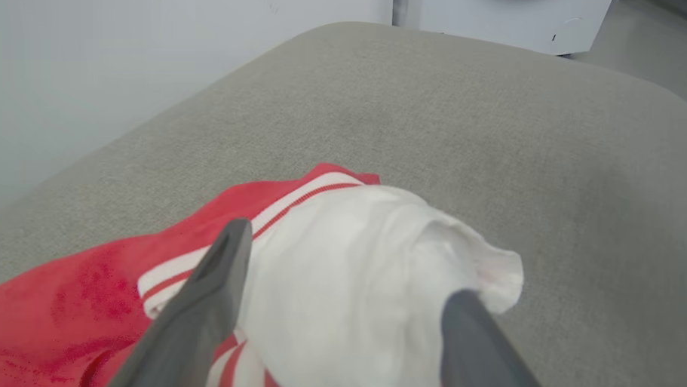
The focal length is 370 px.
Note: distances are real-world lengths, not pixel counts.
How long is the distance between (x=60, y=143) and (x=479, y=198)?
0.498 meters

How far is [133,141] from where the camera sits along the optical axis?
12.39 inches

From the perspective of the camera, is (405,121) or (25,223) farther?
(405,121)

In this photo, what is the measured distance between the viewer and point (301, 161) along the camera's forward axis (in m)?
0.277

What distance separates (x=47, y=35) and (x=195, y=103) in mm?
213

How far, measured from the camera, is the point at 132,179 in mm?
270

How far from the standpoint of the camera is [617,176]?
27.7cm

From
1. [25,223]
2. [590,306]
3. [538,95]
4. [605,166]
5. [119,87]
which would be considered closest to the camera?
[590,306]

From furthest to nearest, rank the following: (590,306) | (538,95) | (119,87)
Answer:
(119,87) → (538,95) → (590,306)

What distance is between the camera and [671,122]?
0.333m

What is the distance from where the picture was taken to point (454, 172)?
0.885ft

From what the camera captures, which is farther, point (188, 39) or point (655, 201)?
point (188, 39)

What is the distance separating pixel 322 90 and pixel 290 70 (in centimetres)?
6.8

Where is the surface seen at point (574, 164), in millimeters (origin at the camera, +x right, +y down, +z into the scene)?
(177, -22, 284)

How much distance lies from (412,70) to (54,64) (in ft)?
1.348

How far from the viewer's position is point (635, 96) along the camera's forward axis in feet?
1.199

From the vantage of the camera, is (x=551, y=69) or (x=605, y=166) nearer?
(x=605, y=166)

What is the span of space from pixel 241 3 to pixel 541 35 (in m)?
0.929

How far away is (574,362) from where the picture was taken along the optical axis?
0.175 m

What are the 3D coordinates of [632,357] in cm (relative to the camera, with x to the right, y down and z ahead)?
(14.5, 8.3, 17.9)

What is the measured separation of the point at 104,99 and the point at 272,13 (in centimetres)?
31.8

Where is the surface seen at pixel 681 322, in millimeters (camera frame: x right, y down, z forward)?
(185, 71, 195)

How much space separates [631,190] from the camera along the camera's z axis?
26.7 centimetres
